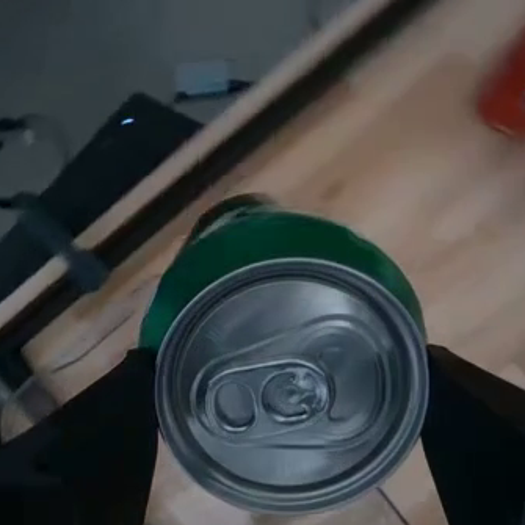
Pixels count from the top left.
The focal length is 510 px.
Q: Quick check: width of the green can? I need it in meters. Number only.
A: 0.056
Q: What's the camera depth reading for the green can? I need it in meters. Number only.
A: 0.096
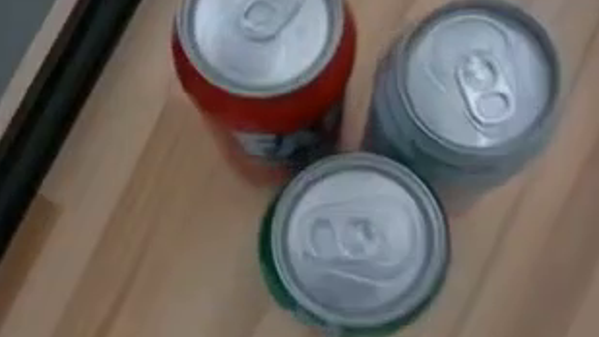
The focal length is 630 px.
Q: What's the camera depth reading for the green can at pixel (353, 243)? I need it in meters. Number only.
A: 0.195
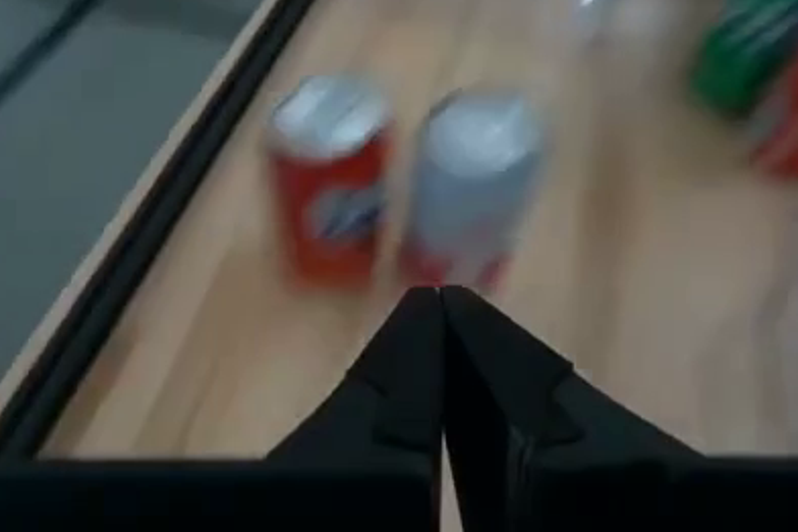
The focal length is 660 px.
Q: What's the camera depth reading for the silver-and-red can at pixel (479, 157)? I need it in meters. Number only.
A: 0.300
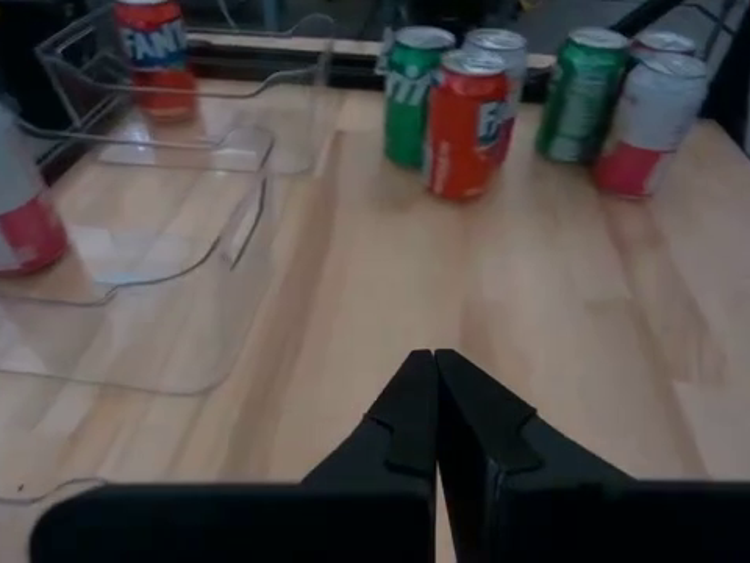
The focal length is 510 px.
Q: What's the camera depth reading for the green can at pixel (589, 64)? I need it in meters. Number only.
A: 0.468
